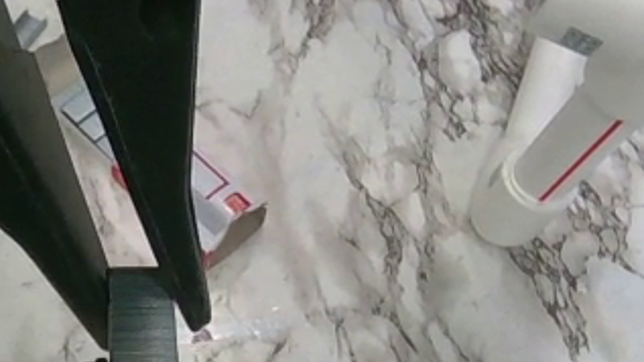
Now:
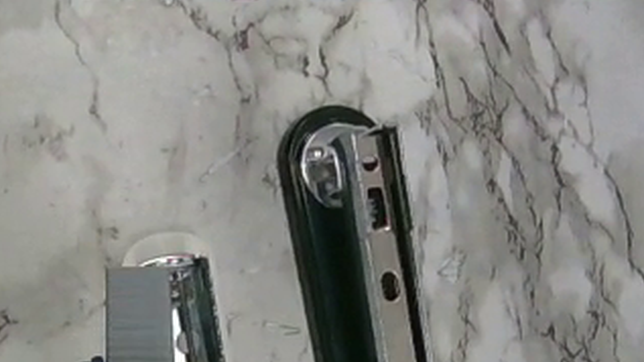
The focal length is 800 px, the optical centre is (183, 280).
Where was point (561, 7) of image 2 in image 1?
[454, 309]
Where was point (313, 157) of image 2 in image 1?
out of view
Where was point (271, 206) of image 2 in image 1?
out of view
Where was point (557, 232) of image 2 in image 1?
out of view
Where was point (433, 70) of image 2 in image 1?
out of view
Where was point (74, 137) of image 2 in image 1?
out of view
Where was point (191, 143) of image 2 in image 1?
out of view
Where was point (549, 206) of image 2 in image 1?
out of view
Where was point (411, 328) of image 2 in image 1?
out of view
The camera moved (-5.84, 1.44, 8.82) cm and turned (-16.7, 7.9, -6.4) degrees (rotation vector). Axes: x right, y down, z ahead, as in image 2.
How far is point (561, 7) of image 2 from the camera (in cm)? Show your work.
Same point in image 1: (454, 309)
Lens distortion: small
Without the rotation = (454, 309) rotated by (16.7, -7.9, 6.4) degrees = (349, 99)
Disparity in x = 349 − 561 = -212 px
Pixels from centre = 349 − 183 = 166 px
Depth = (focal length × move right − pixels from centre × move ahead) / disparity = (800 × (-5.84) − 166 × 8.82) / (-212) = (-4672 − 1464.12) / (-212) = -6136.12 / (-212) = 28.9 cm
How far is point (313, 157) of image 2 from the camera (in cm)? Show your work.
Same point in image 1: out of view, so can't triangulate
Estimated depth ≈ 25.3 cm
